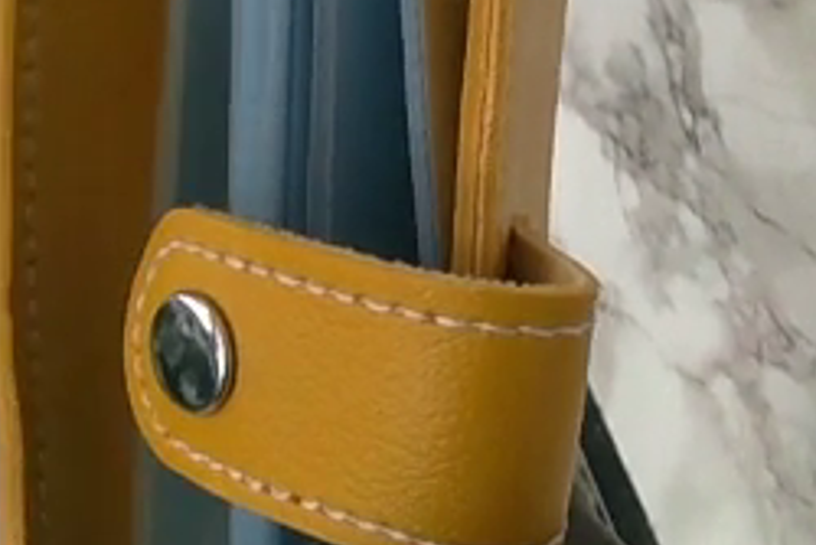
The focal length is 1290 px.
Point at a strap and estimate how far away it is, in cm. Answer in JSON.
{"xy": [393, 422], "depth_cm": 9.0}
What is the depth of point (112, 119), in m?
0.115
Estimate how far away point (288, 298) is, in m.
0.093
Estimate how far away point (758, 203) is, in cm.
31.2
